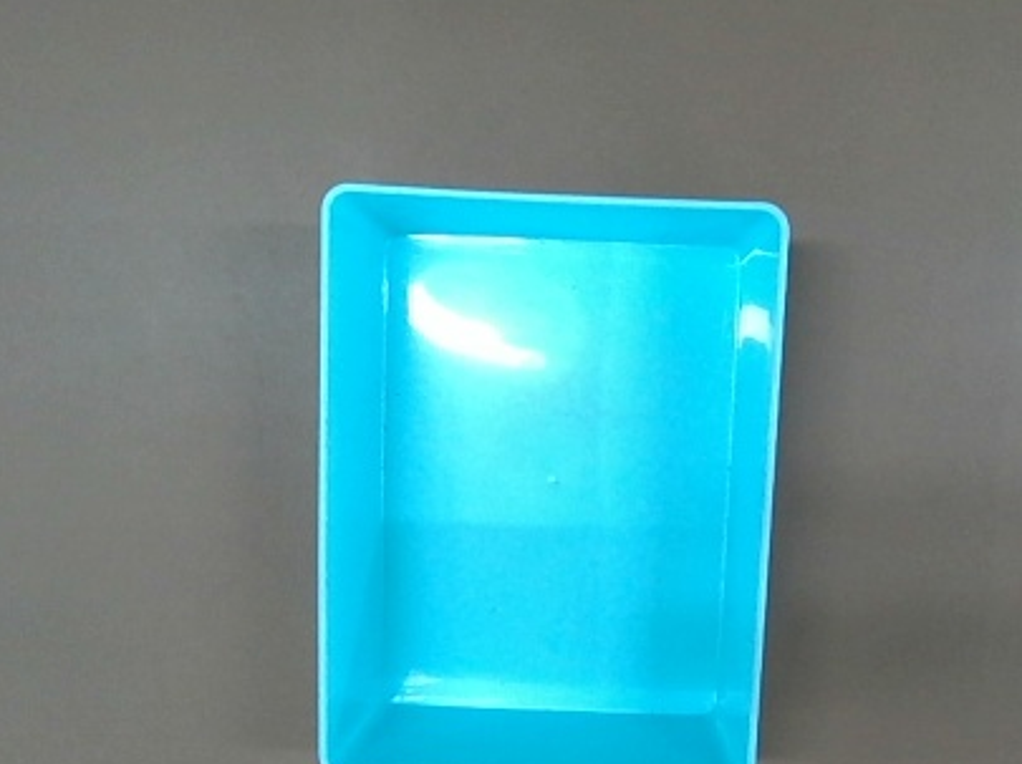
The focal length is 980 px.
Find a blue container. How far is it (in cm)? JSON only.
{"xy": [556, 364], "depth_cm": 61.4}
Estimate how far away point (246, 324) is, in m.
0.60
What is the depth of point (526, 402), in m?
0.62
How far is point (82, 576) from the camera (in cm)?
62.2
